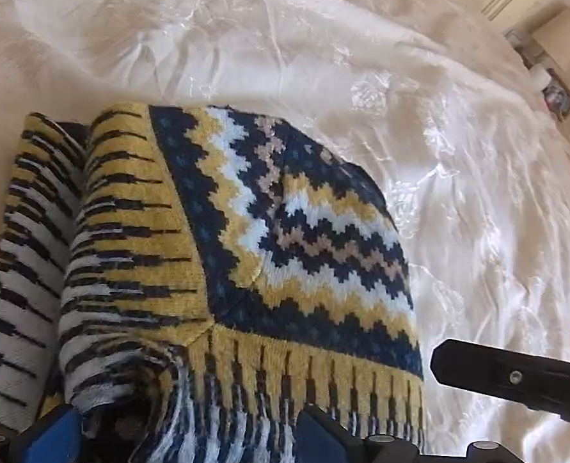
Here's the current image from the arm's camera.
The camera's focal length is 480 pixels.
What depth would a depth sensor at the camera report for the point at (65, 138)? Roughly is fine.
Roughly 19 cm from the viewpoint.
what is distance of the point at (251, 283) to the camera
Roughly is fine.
I'd say 20 cm.
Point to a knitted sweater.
(260, 236)
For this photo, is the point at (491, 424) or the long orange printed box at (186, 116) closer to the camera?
There isn't a long orange printed box in this view.
